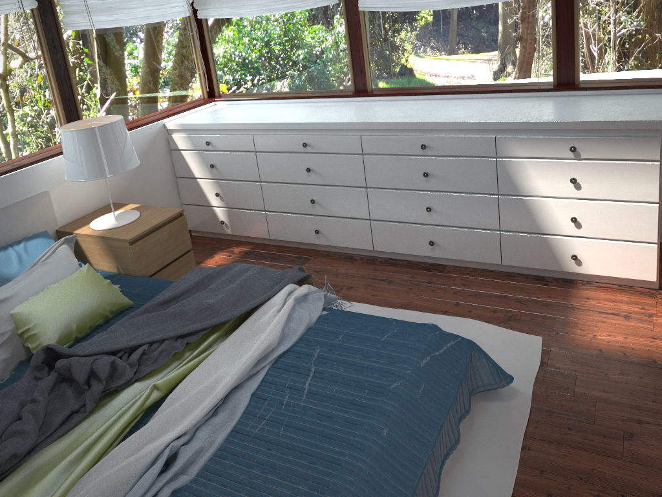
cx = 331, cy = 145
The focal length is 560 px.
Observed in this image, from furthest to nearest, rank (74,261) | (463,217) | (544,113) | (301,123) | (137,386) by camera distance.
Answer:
1. (301,123)
2. (463,217)
3. (544,113)
4. (74,261)
5. (137,386)

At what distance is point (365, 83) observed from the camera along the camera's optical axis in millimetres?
3995

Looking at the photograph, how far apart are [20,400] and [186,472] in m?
0.66

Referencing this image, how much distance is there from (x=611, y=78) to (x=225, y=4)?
8.78ft

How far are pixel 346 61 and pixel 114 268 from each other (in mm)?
2043

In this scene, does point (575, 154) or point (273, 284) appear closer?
point (273, 284)

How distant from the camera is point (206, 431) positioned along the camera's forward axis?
5.90ft

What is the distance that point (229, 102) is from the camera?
4458 millimetres

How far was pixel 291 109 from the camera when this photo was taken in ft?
13.0

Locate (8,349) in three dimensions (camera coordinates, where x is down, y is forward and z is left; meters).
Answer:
(0.83, 2.31, 1.32)

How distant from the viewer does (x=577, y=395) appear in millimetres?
2205

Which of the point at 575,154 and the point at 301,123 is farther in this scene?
the point at 301,123

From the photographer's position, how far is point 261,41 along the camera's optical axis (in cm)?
430

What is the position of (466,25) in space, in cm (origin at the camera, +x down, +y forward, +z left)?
(-76, 356, -86)

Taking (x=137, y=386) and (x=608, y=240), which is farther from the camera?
(x=608, y=240)

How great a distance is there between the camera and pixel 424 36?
3.71 metres

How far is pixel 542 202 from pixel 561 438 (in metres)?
1.22

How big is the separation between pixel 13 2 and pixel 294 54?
1.84 metres

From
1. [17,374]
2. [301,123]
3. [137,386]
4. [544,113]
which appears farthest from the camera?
[301,123]

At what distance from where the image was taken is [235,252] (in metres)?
3.88

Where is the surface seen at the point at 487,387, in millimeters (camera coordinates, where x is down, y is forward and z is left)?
(936, 2190, -606)

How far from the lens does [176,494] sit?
5.30ft

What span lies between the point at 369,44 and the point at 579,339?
7.38 feet
